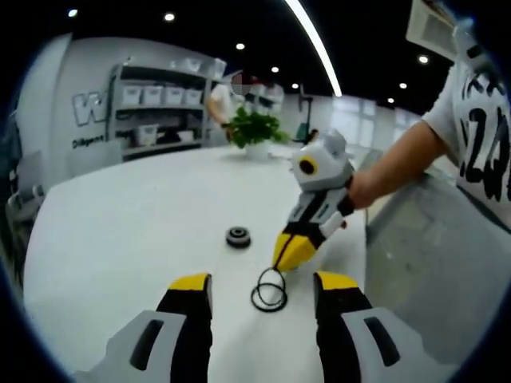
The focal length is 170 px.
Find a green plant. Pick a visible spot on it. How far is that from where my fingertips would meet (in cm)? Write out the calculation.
Where the fingertips would meet: at (265, 275), depth ≈ 11.6 cm
Green plant: at (252, 128), depth ≈ 86.9 cm
Forward = object depth - fingertip depth = 86.9 - 11.6 = 75.3 cm
Right of the fingertips ≈ -4.8 cm
Down from the fingertips ≈ -42.6 cm
Total distance = sqrt(forward^2 + right^2 + down^2) = sqrt(75.3^2 + (-4.8)^2 + (-42.6)^2) = 86.6 cm
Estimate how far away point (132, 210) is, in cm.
32.7
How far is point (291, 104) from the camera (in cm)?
496.4
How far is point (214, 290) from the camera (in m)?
0.185
